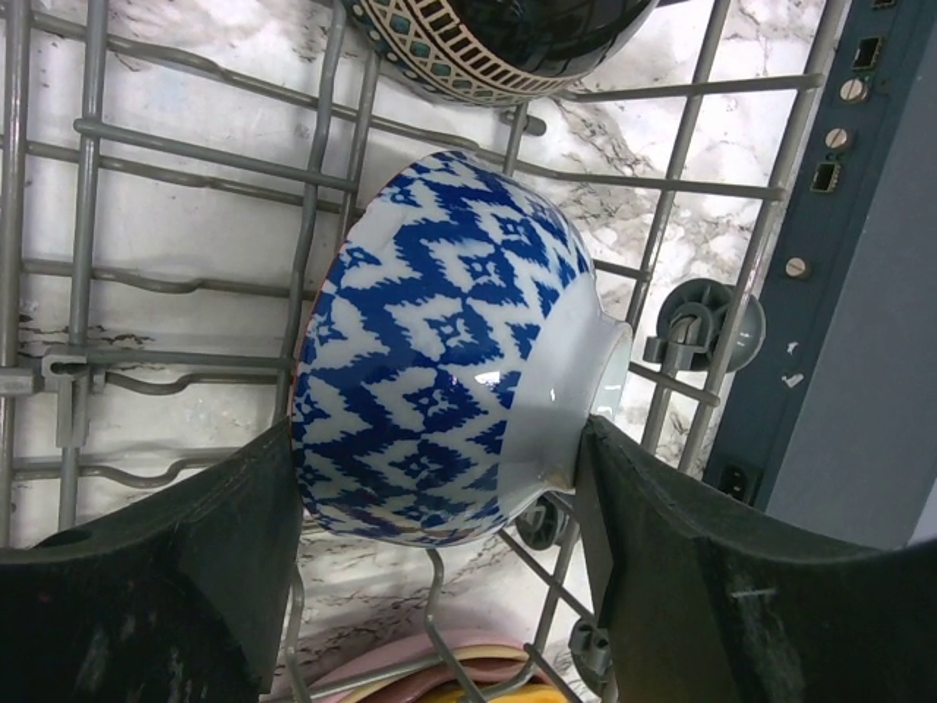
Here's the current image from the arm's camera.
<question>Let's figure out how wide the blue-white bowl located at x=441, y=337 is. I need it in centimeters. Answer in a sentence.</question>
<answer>It measures about 6.6 cm.</answer>
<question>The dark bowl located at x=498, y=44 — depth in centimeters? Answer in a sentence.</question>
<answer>The depth is 14.8 cm.</answer>
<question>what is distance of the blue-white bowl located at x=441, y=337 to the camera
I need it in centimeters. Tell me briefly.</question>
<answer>Somewhere near 11.3 cm.</answer>
